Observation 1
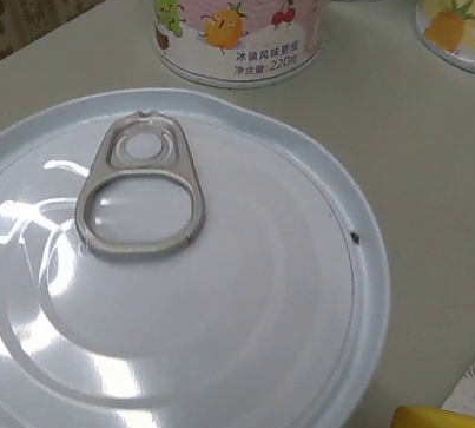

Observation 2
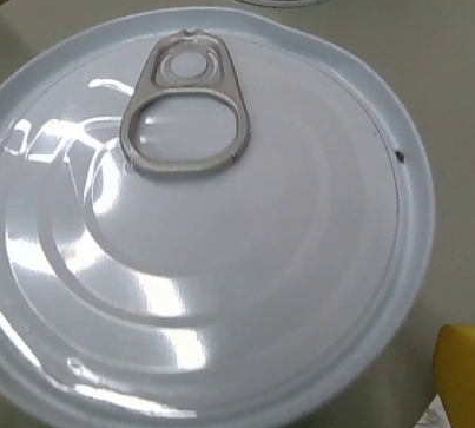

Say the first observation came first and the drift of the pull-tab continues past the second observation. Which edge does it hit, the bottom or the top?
the top
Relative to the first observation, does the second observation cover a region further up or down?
down
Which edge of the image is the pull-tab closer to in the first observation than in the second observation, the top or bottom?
bottom
